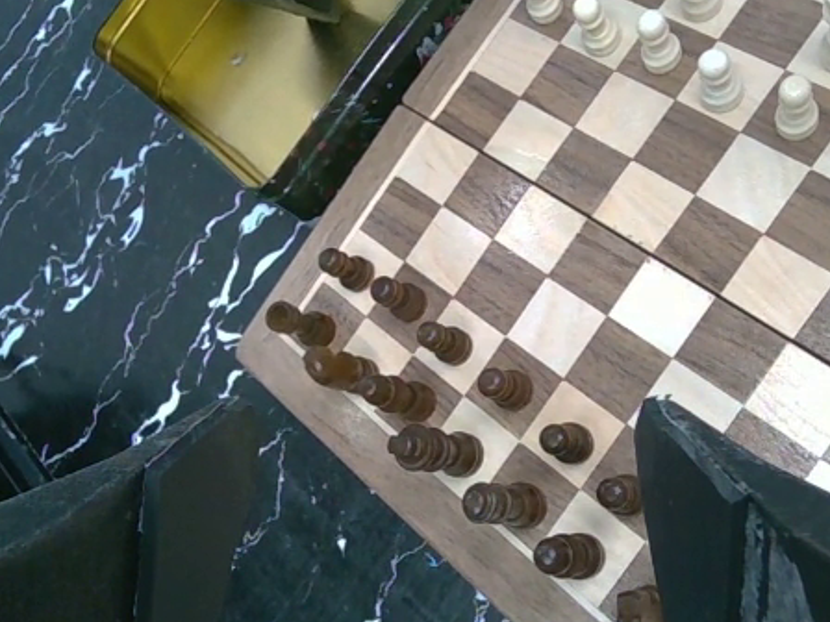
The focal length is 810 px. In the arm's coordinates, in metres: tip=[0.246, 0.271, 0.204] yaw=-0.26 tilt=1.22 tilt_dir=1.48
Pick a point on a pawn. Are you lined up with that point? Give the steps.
Pawn: at (543, 2)
Spot straight below the gripper: (643, 491)
Error right in the picture ≈ -0.025 m
Error up in the picture ≈ 0.208 m
Picture right, in the arm's axes = (cos(yaw), sin(yaw)) = (cos(-0.26), sin(-0.26)) = (0.966, -0.257)
Picture up, in the arm's axes = (-sin(yaw), cos(yaw)) = (0.257, 0.966)
Move = error right × picture right + error up × picture up = -0.025 × (0.966, -0.257) + 0.208 × (0.257, 0.966) = (0.029, 0.207) m
New position = tip + move = (0.246, 0.271) + (0.029, 0.207) = (0.275, 0.478) m
Distance to move = √(0.029² + 0.207²) = 0.209 m
Lined up (within 0.02 m)? 0.209 ≥ 0.02, so no
